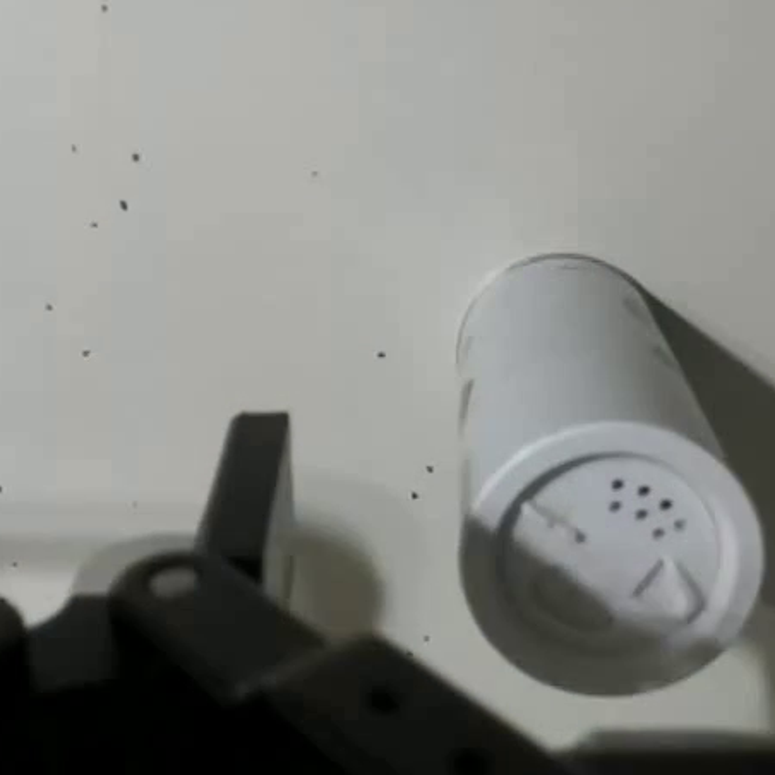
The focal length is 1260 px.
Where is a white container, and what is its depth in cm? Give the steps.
Location: (611, 528)
Opposite edges: (465, 476), (731, 472)
Span in pixels = √((731 − 465)² + (476 − 472)²) = 266 px
Real span ≈ 3.6 cm
Distance from the camera = focal length × real span / span in pixels = 1260 × 3.6 / 266 = 17.1 cm
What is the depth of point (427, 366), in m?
0.26
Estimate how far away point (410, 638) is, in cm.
28.1
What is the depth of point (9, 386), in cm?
26.7
